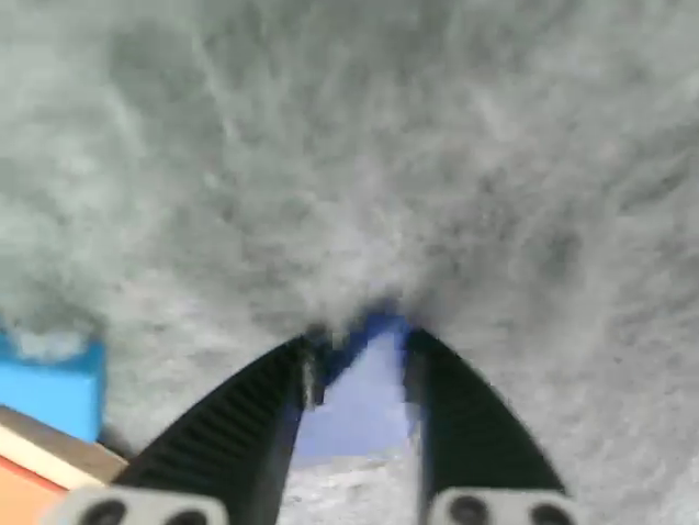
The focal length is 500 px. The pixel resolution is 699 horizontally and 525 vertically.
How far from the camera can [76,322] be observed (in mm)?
99

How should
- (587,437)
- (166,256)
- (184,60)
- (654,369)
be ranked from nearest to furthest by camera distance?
(184,60) → (166,256) → (654,369) → (587,437)

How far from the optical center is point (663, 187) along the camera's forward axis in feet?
0.289

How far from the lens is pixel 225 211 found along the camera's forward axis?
8.4cm

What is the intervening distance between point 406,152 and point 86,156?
0.161 ft

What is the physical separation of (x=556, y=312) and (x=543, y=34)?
0.061m

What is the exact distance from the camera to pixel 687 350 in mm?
122

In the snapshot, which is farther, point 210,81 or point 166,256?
point 166,256

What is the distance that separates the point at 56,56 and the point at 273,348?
0.223ft

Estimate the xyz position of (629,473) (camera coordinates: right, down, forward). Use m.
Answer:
(0.093, 0.070, 0.167)

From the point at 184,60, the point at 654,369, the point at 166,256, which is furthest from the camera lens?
the point at 654,369

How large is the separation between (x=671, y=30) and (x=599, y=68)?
1.0 centimetres

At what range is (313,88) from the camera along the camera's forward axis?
71 millimetres

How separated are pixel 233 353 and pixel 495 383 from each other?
0.065m

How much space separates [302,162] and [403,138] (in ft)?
0.053

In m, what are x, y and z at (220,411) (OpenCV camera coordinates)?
(-0.024, 0.028, 0.094)

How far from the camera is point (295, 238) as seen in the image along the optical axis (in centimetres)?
8.9

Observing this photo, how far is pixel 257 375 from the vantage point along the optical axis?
10.5cm

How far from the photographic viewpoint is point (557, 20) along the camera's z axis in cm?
6.7

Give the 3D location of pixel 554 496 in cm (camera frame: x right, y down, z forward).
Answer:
(3.0, 3.5, 7.5)

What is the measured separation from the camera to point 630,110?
7.7 centimetres

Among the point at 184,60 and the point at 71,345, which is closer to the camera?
the point at 184,60

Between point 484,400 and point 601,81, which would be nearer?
point 601,81
